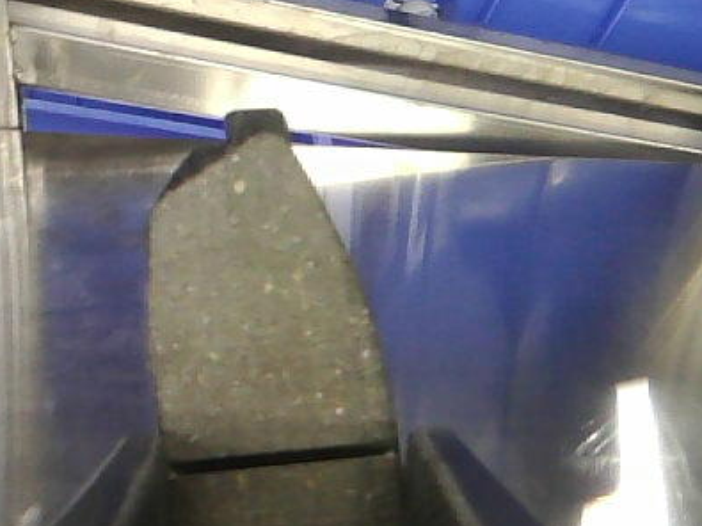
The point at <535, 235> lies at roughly 59 centimetres from the camera.
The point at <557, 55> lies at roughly 65 centimetres from the camera.
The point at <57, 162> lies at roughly 53 centimetres from the camera.
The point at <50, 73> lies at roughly 53 centimetres from the camera.
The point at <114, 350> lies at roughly 44 centimetres from the camera.
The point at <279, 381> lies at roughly 12 centimetres from the camera.
